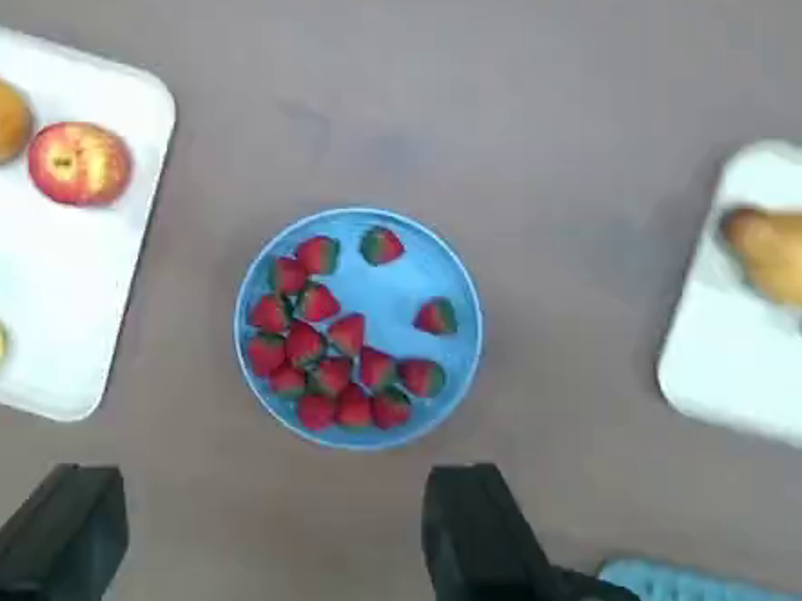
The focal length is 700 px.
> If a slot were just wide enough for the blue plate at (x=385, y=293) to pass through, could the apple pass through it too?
yes
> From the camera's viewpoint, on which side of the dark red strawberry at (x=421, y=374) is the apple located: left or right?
left
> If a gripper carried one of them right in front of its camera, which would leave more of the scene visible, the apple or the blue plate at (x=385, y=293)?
the apple
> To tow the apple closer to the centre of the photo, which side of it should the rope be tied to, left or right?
right
